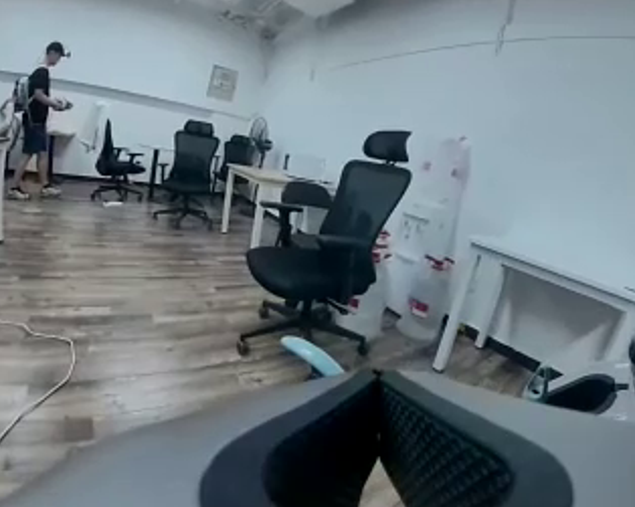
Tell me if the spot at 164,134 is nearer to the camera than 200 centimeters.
No

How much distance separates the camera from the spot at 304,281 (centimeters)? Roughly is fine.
125 centimeters

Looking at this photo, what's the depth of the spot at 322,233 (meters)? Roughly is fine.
1.69 meters

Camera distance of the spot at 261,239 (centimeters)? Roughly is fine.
324 centimeters

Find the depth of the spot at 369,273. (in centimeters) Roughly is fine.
142 centimeters

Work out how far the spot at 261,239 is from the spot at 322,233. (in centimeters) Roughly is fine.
166 centimeters

